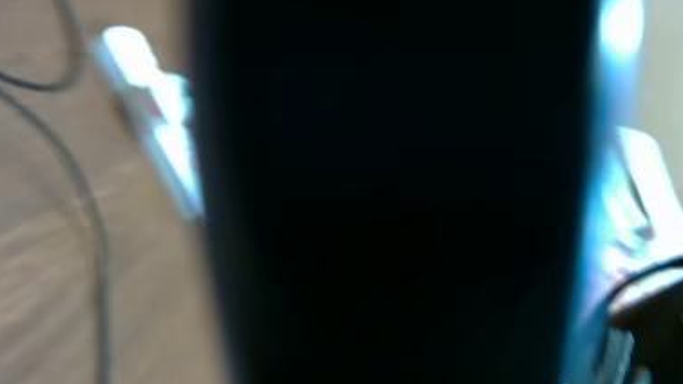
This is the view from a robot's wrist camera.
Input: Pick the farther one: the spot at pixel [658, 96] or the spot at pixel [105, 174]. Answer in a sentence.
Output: Between the spot at pixel [105, 174] and the spot at pixel [658, 96], the one that lies farther from the camera is the spot at pixel [658, 96].
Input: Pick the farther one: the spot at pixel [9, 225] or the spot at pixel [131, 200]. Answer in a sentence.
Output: Between the spot at pixel [131, 200] and the spot at pixel [9, 225], the one that lies farther from the camera is the spot at pixel [131, 200].
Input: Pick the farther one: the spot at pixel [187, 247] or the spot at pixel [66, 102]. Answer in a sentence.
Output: Between the spot at pixel [66, 102] and the spot at pixel [187, 247], the one that lies farther from the camera is the spot at pixel [187, 247].
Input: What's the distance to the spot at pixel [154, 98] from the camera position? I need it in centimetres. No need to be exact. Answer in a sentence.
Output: The depth of the spot at pixel [154, 98] is 60 centimetres.
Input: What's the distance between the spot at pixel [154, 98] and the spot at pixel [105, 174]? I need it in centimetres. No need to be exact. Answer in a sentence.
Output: The distance of the spot at pixel [154, 98] from the spot at pixel [105, 174] is about 9 centimetres.
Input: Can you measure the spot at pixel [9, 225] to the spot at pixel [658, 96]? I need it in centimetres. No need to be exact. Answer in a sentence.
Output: In the real scene, the spot at pixel [9, 225] and the spot at pixel [658, 96] are separated by 90 centimetres, point to point.
